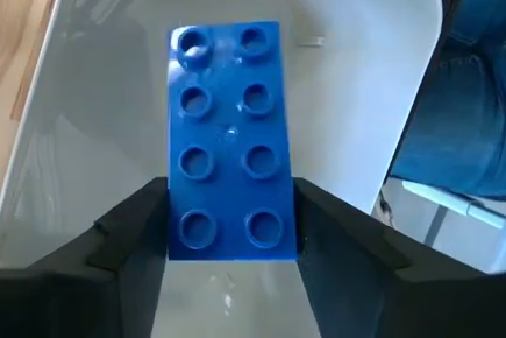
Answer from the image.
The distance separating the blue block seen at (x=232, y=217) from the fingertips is 0.7 inches.
